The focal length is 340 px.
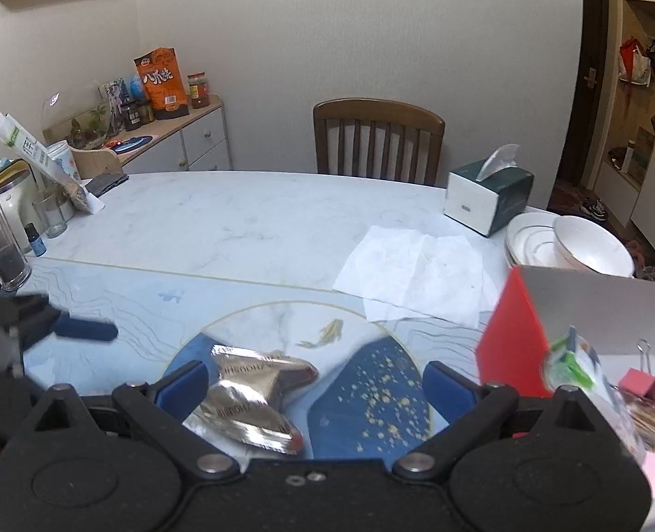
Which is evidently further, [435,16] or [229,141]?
[229,141]

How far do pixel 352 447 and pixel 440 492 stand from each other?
0.719 feet

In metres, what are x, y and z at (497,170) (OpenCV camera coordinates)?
(0.255, -0.147, 0.458)

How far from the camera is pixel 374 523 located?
41 millimetres

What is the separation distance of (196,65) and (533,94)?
1.230m

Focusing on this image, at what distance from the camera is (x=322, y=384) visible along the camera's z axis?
0.288m

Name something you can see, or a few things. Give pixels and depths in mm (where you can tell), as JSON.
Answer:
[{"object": "green-labelled packet", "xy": [573, 366], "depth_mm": 186}, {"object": "red binder clip", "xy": [637, 380]}, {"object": "packets", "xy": [256, 396], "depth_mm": 229}]

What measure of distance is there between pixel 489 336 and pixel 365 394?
0.401 feet

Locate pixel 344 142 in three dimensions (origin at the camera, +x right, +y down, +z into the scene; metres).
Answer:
(0.063, -0.449, 1.192)

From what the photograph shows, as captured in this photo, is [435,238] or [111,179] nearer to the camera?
[435,238]

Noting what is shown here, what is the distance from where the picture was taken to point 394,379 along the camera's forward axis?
29.1 cm

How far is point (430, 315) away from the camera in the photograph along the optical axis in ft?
1.145

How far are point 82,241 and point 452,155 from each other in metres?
1.161

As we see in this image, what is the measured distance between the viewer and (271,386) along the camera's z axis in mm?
237

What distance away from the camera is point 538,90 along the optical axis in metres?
0.914

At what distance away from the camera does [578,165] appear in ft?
7.746

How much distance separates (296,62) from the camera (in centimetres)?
104.2

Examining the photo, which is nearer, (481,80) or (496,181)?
(496,181)
